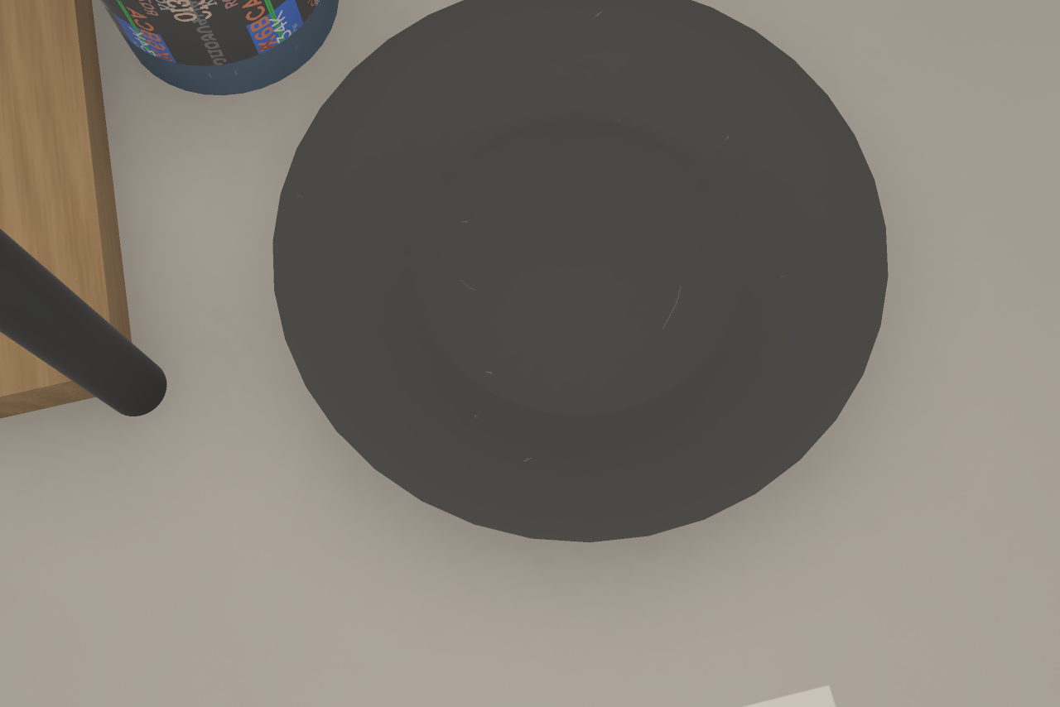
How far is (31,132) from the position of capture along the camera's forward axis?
0.285 m

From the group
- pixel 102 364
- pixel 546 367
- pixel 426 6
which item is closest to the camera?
pixel 102 364

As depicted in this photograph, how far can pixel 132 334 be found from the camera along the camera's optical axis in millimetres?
281

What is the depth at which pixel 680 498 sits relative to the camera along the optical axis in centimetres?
24.7

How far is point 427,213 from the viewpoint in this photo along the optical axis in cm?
28.7

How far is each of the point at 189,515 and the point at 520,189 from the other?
12.4 centimetres

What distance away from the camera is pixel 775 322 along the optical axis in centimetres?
27.0

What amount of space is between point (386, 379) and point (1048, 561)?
17.2cm

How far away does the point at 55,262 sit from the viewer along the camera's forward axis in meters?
0.272

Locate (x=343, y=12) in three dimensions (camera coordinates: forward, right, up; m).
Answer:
(0.314, -0.057, 0.104)

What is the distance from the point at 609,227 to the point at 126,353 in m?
0.129

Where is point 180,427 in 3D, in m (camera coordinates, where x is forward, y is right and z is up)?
(0.273, -0.092, -0.020)

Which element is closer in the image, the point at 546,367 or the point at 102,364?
the point at 102,364

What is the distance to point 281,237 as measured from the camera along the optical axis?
0.884 feet

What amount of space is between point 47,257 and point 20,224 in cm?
1.3

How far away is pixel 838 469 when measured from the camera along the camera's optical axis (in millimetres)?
267

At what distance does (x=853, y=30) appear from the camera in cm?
30.9

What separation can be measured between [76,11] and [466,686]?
21.9 centimetres

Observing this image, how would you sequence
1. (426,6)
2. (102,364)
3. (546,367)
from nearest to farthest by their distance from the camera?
(102,364) → (546,367) → (426,6)

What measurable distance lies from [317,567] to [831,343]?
0.141 m

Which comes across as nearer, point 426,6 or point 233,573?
point 233,573

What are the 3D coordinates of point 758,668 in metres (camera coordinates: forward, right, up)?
(0.251, 0.055, -0.077)

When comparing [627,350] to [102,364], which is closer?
[102,364]
